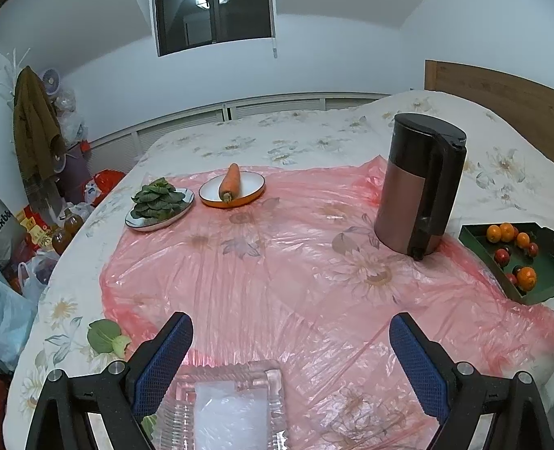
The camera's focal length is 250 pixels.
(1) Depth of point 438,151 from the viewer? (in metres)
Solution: Roughly 0.292 metres
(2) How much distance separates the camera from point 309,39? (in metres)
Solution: Roughly 1.630 metres
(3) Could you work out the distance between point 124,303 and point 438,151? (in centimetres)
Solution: Roughly 53.9 centimetres
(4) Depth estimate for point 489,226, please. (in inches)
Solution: Roughly 16.2 inches
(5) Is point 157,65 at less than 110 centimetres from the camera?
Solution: No
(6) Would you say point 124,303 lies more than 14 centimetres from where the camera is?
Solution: Yes
